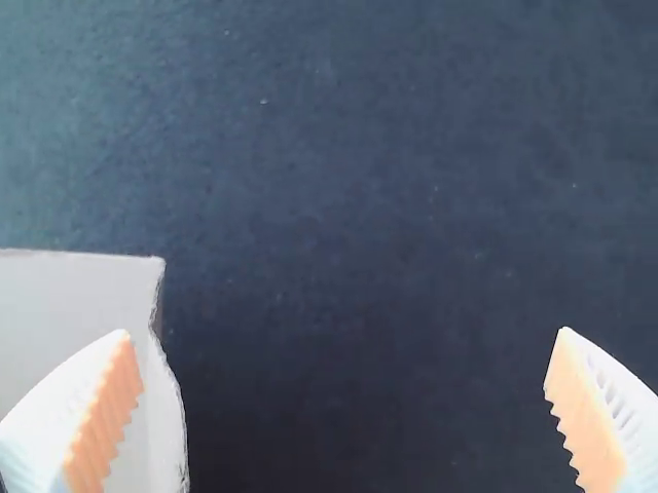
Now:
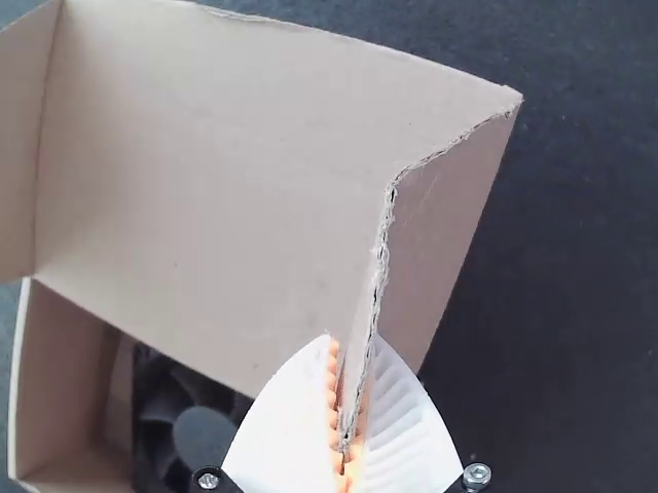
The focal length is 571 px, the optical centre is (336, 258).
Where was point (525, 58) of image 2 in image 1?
[269, 232]
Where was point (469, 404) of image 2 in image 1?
out of view
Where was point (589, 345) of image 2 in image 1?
[385, 471]
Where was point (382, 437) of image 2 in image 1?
out of view
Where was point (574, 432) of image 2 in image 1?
out of view
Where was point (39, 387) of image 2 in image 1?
out of view
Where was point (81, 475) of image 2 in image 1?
out of view
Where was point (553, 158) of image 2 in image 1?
[308, 318]
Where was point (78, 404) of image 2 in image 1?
out of view
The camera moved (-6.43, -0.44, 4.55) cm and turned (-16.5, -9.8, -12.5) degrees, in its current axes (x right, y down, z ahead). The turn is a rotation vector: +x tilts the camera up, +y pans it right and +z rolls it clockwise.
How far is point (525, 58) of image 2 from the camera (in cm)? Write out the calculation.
In image 1: (269, 232)
Lens distortion: too large to triangulate
Estimated depth: about 24.9 cm
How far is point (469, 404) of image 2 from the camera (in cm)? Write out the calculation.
In image 1: out of view, so can't triangulate
Estimated depth: about 26.4 cm
